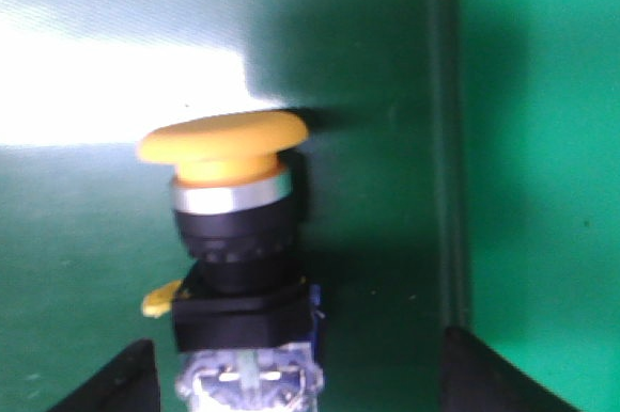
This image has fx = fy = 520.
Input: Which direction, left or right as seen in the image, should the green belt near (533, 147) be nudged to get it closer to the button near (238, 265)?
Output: left
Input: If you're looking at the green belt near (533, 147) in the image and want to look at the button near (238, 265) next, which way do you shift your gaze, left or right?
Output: left
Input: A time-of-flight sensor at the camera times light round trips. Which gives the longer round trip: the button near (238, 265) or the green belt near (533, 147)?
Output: the green belt
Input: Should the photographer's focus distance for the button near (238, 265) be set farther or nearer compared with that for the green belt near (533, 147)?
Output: nearer
